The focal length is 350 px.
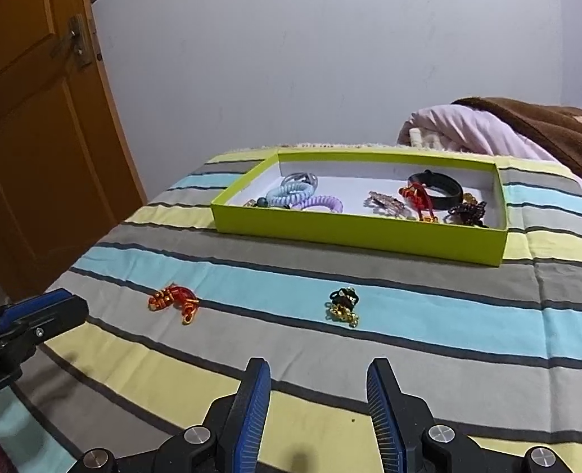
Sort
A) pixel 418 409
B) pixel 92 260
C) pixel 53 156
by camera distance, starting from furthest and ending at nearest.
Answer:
1. pixel 53 156
2. pixel 92 260
3. pixel 418 409

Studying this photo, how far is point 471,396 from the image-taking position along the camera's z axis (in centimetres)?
15.8

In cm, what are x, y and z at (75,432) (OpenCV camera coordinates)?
(-15.4, 12.7, 17.7)

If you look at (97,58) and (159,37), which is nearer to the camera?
(97,58)

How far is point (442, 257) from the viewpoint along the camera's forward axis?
0.262m

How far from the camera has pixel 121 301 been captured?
0.298 meters

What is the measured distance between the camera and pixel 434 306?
0.222 metres

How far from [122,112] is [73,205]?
1.444 feet

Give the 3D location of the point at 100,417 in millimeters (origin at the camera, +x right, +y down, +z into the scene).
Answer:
(-135, 118, 188)

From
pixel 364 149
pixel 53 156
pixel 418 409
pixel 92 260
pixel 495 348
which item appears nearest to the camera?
pixel 418 409

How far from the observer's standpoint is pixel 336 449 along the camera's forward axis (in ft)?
0.496

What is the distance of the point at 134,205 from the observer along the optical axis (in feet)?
3.652

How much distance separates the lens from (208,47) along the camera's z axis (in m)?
1.185

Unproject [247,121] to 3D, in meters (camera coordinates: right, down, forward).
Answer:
(-0.182, -0.472, 1.358)

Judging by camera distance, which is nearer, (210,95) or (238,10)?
(238,10)

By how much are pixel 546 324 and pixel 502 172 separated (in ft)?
0.866

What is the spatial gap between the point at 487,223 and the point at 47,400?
16.47 inches

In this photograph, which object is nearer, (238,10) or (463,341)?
(463,341)

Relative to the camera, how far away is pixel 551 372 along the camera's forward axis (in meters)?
0.152

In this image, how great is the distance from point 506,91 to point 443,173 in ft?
4.696

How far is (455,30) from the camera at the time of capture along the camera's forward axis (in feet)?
3.875

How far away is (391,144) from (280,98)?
0.521 meters

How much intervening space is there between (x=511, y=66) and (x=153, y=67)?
5.162 ft
